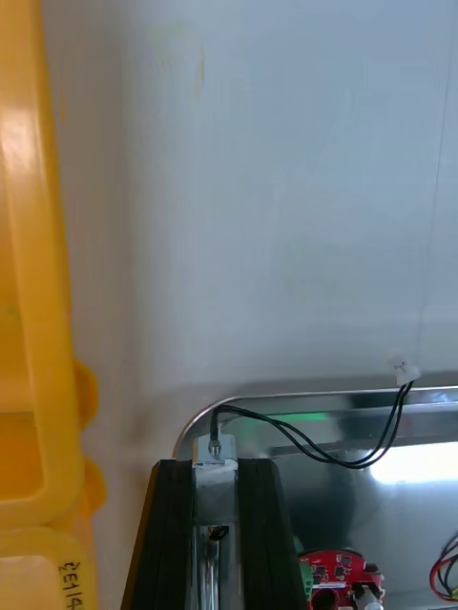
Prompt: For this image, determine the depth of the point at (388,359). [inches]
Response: approx. 9.4 inches

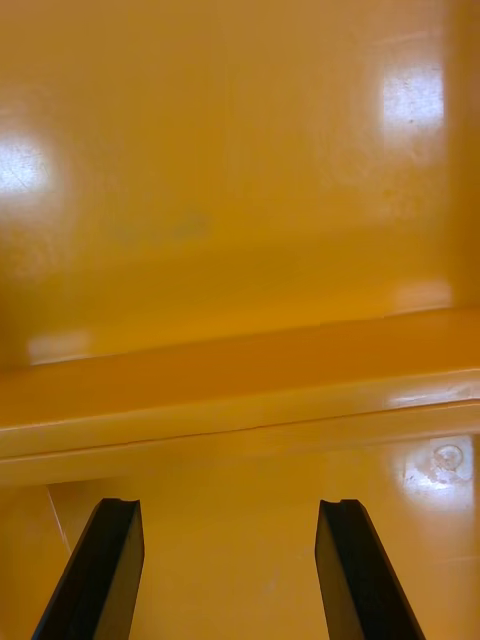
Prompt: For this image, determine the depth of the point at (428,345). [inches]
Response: approx. 7.2 inches

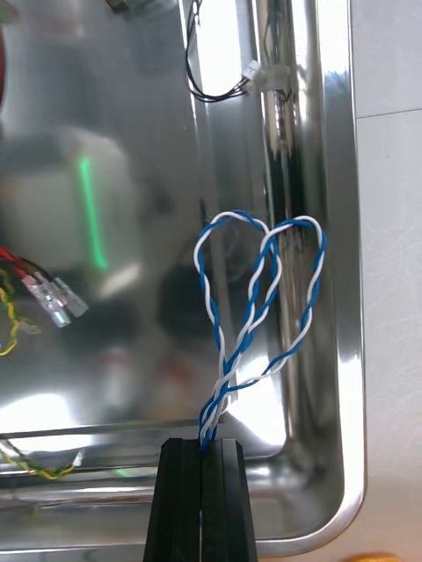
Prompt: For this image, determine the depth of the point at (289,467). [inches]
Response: approx. 7.1 inches

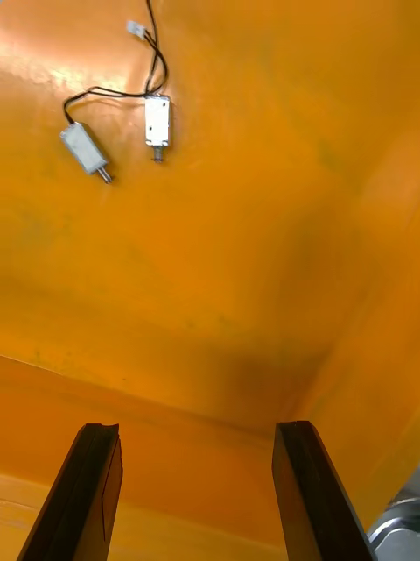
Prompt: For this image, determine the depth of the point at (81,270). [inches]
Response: approx. 7.3 inches

